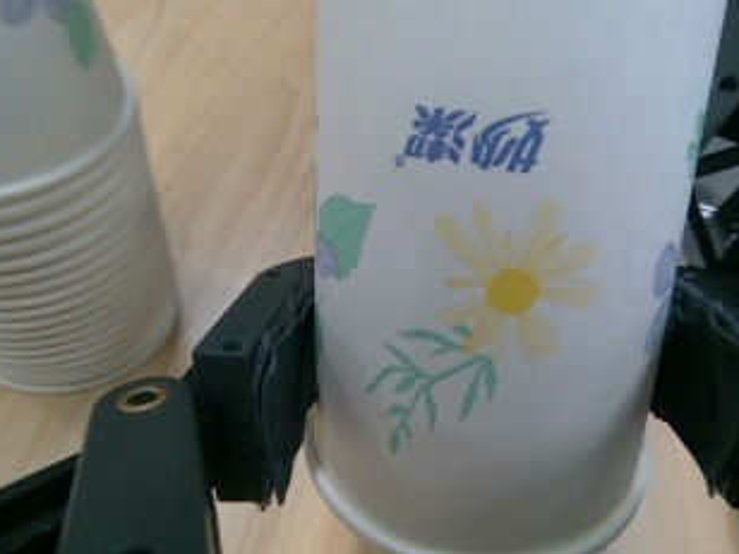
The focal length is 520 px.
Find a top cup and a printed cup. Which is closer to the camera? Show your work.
Top cup: pixel (20, 87), depth ≈ 10.3 cm
Printed cup: pixel (512, 109), depth ≈ 5.9 cm
Compare the depths: 5.9 < 10.3
Closer to the camera: printed cup
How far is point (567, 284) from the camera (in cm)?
6.6
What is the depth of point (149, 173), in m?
0.16
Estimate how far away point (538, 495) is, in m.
0.07
